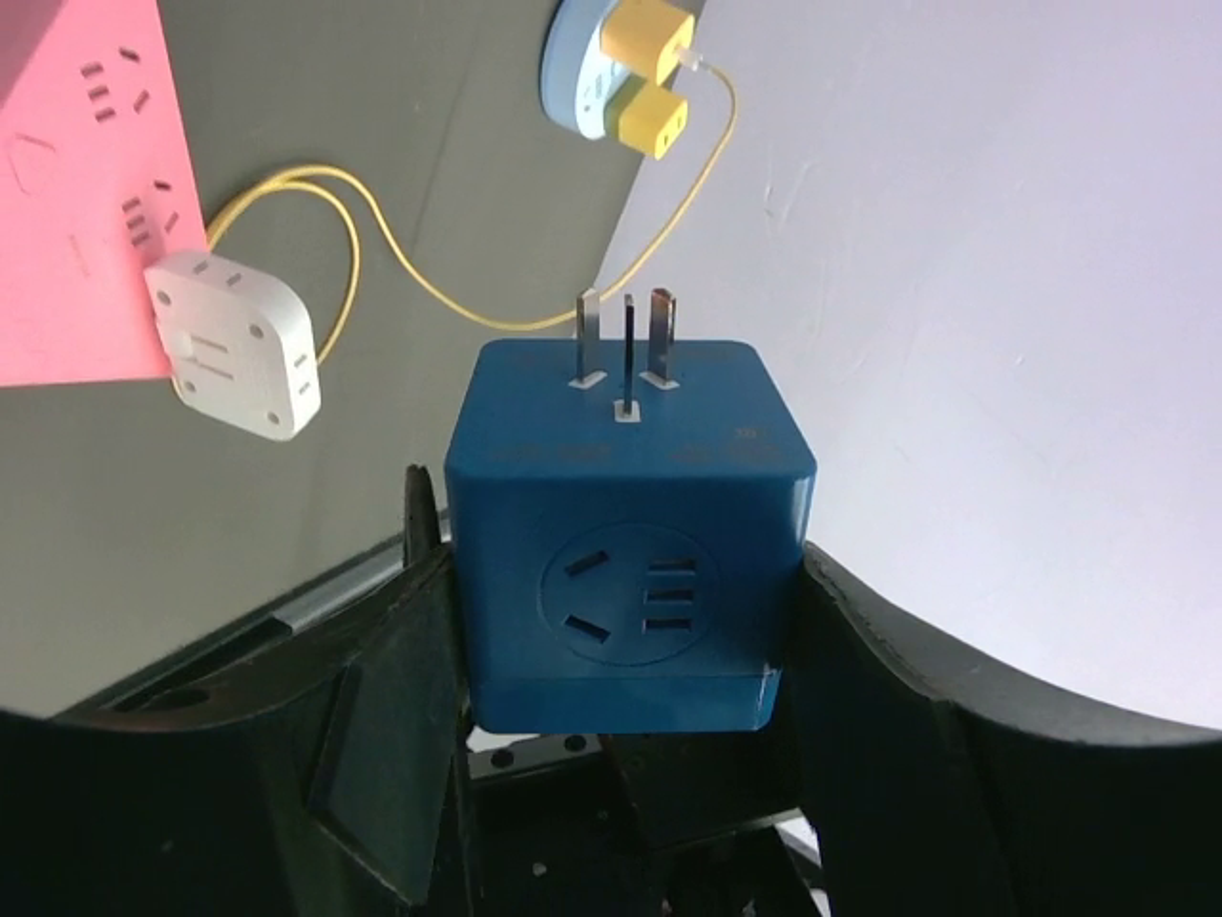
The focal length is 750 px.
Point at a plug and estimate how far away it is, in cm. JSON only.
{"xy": [646, 115], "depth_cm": 51.3}
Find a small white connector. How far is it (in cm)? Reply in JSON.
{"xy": [235, 333], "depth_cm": 25.4}
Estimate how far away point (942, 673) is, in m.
0.081
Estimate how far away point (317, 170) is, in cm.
34.3
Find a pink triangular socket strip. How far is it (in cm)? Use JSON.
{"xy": [100, 199], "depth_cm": 22.7}
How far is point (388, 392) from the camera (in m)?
0.504
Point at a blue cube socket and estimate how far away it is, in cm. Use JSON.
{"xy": [631, 553], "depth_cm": 12.1}
